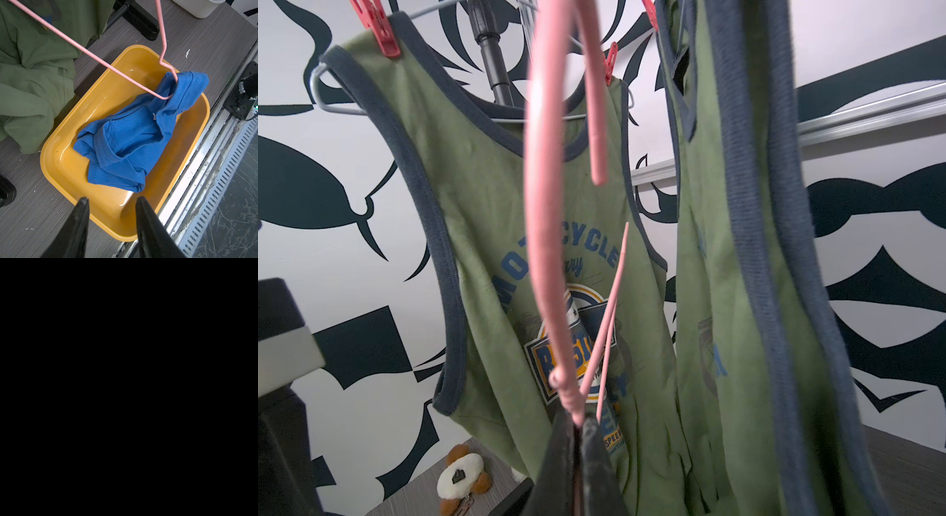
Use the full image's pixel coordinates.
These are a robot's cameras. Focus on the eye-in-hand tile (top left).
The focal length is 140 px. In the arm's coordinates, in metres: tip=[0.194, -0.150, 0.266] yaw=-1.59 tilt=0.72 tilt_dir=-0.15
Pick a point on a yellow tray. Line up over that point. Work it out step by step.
Yellow tray: at (69, 174)
Where the gripper would land: (97, 175)
Offset right in the picture ≈ -0.064 m
Offset up in the picture ≈ 0.002 m
Picture right, in the arm's axes = (cos(yaw), sin(yaw)) = (cos(-1.59), sin(-1.59)) = (-0.019, -1.000)
Picture up, in the arm's axes = (-sin(yaw), cos(yaw)) = (1.000, -0.019)
Move = offset right × picture right + offset up × picture up = -0.064 × (-0.019, -1.000) + 0.002 × (1.000, -0.019) = (0.003, 0.064) m
Target = tip + move = (0.194, -0.150) + (0.003, 0.064) = (0.197, -0.086) m
Distance to move = √(0.003² + 0.064²) = 0.064 m
Lined up before the move (within 0.02 m)? 0.064 ≥ 0.02, so no
